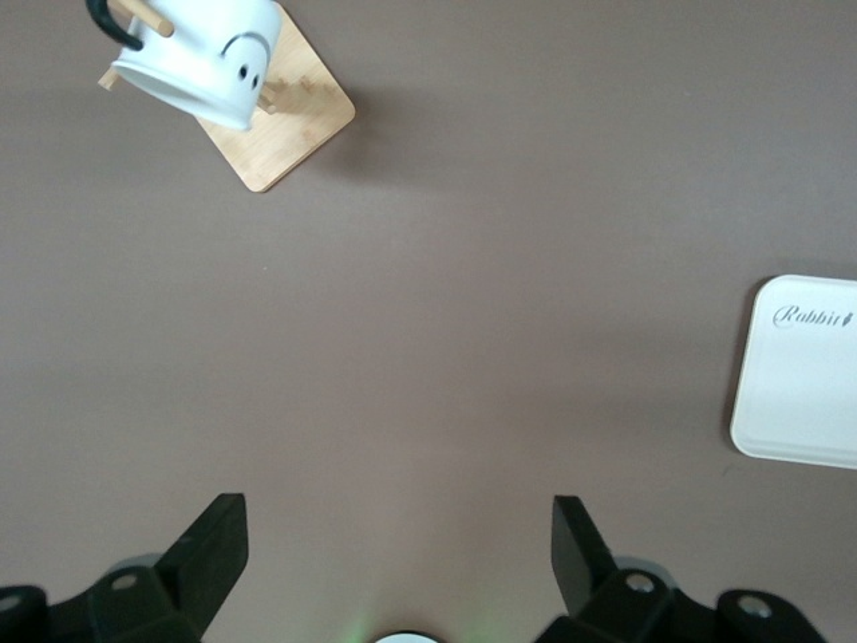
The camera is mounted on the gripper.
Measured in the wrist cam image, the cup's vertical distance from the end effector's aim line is 21.6 centimetres up.
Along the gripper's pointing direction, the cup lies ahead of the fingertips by 19.5 centimetres.
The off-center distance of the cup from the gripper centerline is 13.9 centimetres left.
